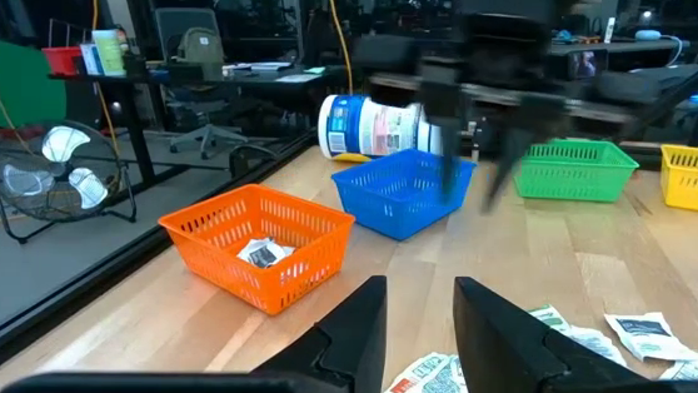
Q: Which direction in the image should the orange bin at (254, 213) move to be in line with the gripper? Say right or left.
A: right
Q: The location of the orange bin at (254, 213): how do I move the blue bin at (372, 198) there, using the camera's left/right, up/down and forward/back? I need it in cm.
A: 13.3 centimetres to the left, 1.6 centimetres down, 1.5 centimetres forward
